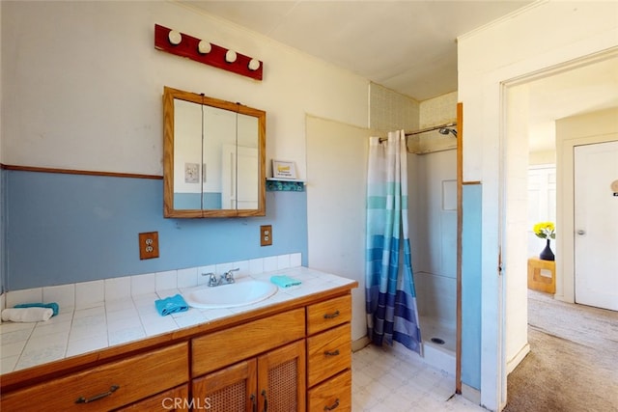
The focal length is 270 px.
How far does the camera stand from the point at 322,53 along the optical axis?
6.51 ft

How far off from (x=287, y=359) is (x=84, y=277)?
3.29 feet

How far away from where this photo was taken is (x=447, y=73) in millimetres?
2297

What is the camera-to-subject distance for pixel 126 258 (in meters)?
1.31

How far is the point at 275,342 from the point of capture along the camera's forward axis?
1219 mm

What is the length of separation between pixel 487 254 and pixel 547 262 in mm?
3090

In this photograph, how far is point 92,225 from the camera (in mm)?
1233

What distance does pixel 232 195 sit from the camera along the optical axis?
1.60 m

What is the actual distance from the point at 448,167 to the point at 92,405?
9.73 ft

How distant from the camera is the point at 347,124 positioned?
2.27 meters

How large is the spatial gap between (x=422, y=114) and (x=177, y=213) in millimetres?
2709

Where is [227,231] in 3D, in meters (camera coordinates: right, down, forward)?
(-0.50, 0.15, 1.63)

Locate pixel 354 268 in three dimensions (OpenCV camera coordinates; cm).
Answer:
(40, 54, 231)

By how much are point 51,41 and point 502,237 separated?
8.30 feet

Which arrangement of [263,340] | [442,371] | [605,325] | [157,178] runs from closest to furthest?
1. [263,340]
2. [157,178]
3. [442,371]
4. [605,325]

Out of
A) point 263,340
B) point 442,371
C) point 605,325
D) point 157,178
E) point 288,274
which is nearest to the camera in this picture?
point 263,340

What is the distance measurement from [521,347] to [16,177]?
3434 millimetres

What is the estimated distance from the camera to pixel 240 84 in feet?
5.54

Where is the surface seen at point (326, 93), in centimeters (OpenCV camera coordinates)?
(14, -90, 213)

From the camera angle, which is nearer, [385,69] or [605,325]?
[385,69]

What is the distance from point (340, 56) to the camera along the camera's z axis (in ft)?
6.64

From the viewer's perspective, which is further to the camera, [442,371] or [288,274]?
[442,371]
